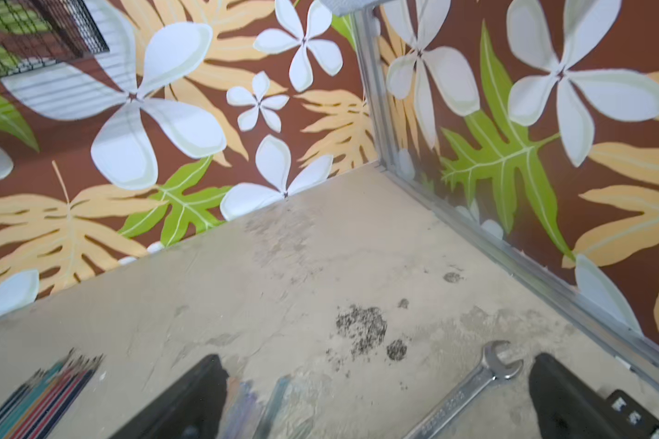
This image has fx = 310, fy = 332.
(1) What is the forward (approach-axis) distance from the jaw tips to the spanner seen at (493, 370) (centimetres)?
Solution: 9.9
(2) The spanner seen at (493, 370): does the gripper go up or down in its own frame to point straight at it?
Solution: down
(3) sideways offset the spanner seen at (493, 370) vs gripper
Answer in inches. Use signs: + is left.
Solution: -3.6
